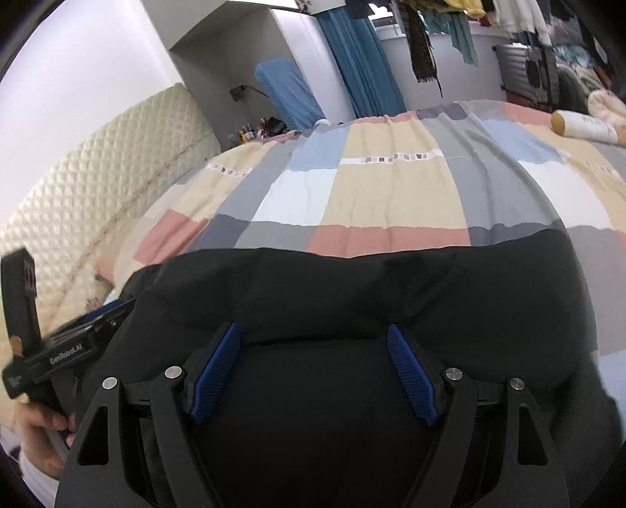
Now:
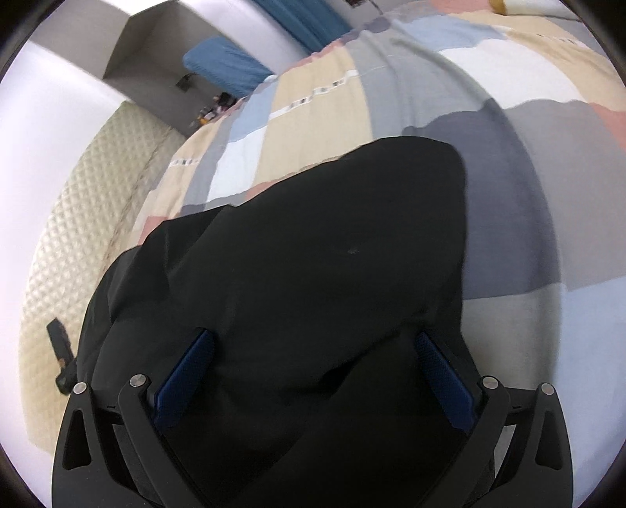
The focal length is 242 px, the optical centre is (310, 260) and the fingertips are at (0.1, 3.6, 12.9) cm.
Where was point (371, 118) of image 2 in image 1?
[463, 205]
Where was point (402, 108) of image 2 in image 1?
[491, 204]
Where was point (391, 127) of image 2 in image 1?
[481, 219]
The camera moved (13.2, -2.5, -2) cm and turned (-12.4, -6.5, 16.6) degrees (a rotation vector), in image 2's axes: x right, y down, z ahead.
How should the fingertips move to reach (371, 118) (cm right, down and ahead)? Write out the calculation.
Same point in image 1: (463, 205)
Lens distortion: too large to triangulate
Depth ≈ 25.8 cm
Right of the camera ≈ 7.6 cm
Down from the camera ≈ -17.8 cm
Offset = (right, down, depth) − fingertips = (7.6, -17.8, 25.8) − (0.1, 3.6, 12.9) = (7.5, -21.4, 12.9) cm
Between the fingers? no
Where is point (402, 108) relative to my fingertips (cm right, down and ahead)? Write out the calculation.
Same point in image 1: (491, 204)
Lens distortion: too large to triangulate
Depth ≈ 22.4 cm
Right of the camera ≈ 10.7 cm
Down from the camera ≈ -17.7 cm
Offset = (right, down, depth) − fingertips = (10.7, -17.7, 22.4) − (0.1, 3.6, 12.9) = (10.6, -21.3, 9.5) cm
Between the fingers? no
